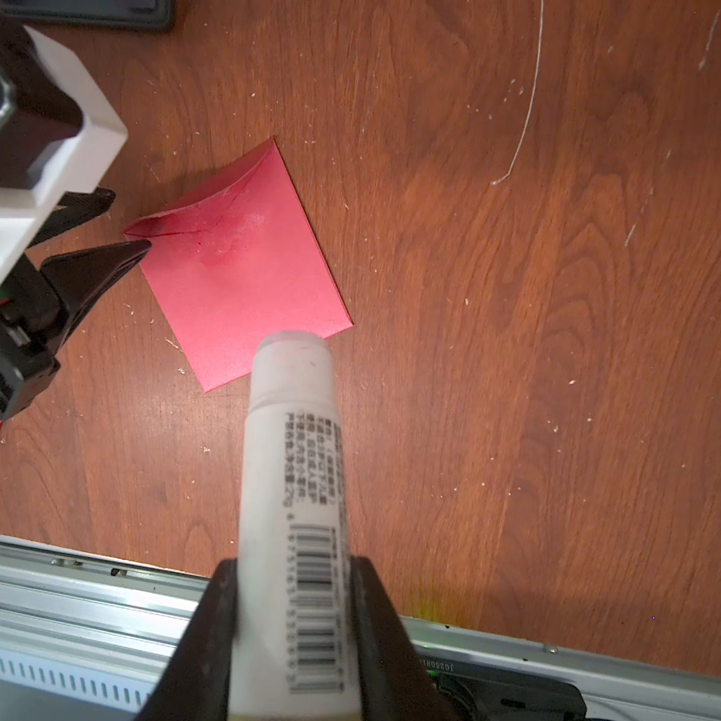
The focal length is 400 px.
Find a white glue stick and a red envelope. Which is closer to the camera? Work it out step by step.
White glue stick: at (292, 652), depth ≈ 6.5 cm
Red envelope: at (237, 274), depth ≈ 24.1 cm
Compare the depths: 6.5 < 24.1
Closer: white glue stick
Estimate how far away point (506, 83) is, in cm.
19.2
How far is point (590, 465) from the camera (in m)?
0.23
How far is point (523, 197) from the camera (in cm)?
20.3
